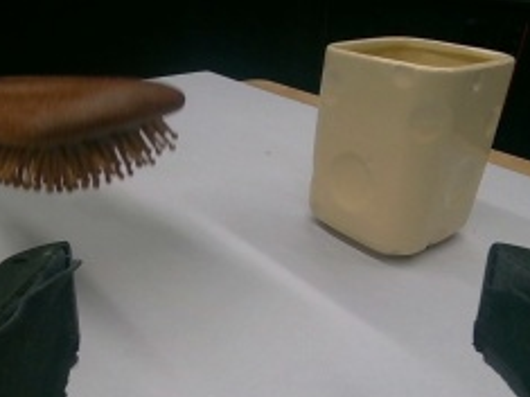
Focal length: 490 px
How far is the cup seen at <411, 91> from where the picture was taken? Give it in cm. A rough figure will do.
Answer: 23 cm
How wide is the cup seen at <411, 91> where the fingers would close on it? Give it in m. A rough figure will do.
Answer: 0.10 m
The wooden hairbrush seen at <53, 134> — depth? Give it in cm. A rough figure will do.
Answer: 19 cm
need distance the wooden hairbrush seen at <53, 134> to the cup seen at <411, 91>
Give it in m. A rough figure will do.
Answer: 0.16 m
